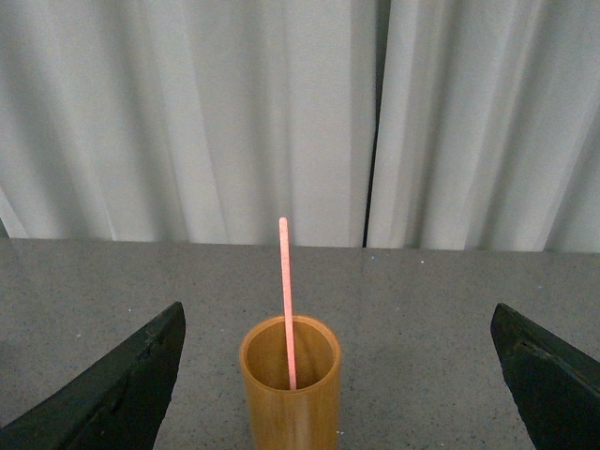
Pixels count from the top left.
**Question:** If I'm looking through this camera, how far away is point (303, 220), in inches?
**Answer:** 25 inches.

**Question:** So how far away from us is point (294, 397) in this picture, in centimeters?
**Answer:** 26 centimeters.

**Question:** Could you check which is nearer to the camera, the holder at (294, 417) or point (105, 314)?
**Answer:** The holder at (294, 417).

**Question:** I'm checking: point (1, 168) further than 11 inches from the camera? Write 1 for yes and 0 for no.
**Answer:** 1

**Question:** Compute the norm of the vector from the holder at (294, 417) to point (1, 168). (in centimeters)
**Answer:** 65 centimeters.

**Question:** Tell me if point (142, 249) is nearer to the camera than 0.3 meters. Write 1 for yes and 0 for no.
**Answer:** 0

